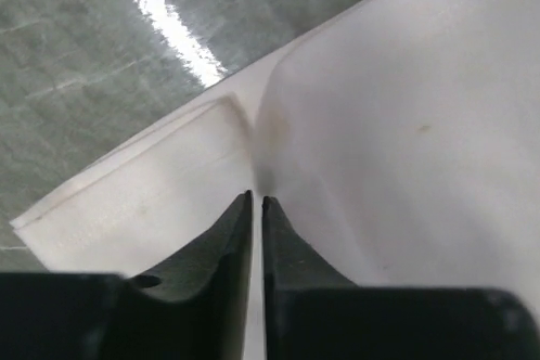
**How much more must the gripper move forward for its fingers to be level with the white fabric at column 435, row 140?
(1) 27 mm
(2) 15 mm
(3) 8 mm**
(1) 27 mm

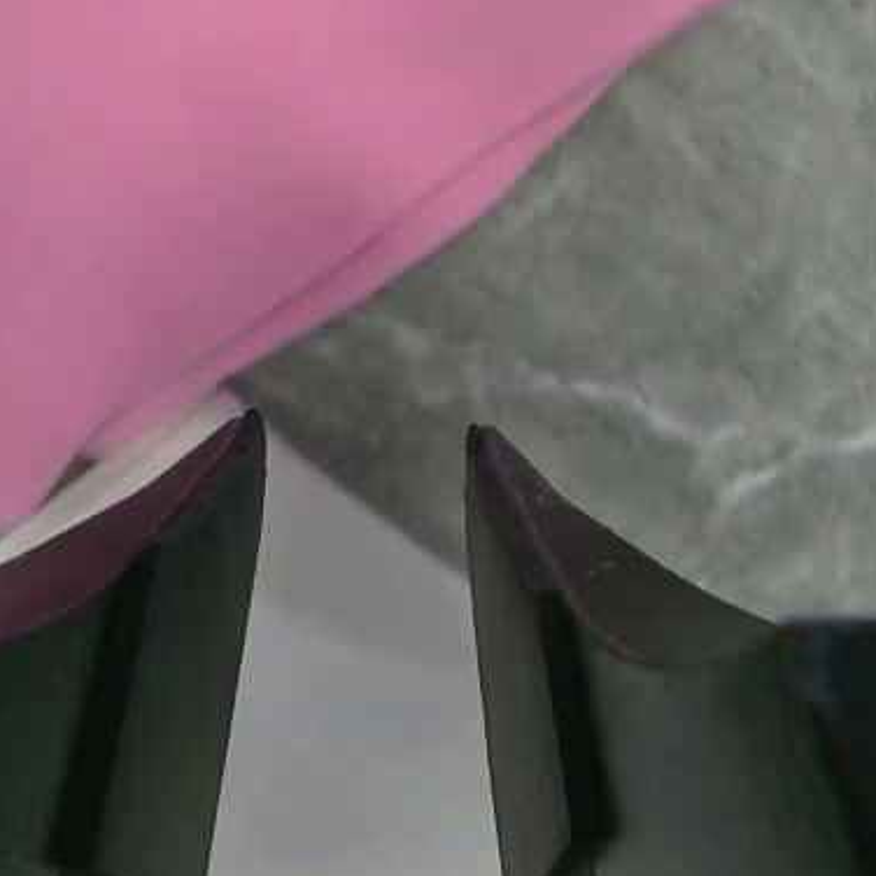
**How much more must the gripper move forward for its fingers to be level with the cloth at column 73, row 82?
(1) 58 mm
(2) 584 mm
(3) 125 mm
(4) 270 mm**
(1) 58 mm

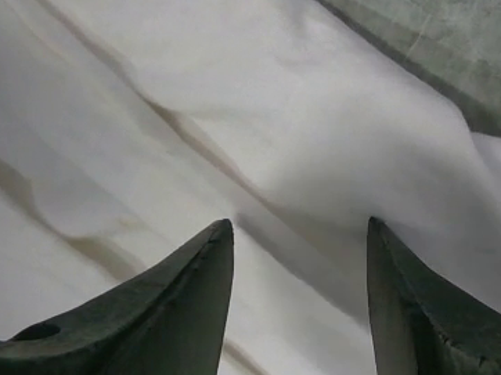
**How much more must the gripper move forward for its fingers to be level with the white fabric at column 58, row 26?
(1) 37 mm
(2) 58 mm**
(2) 58 mm

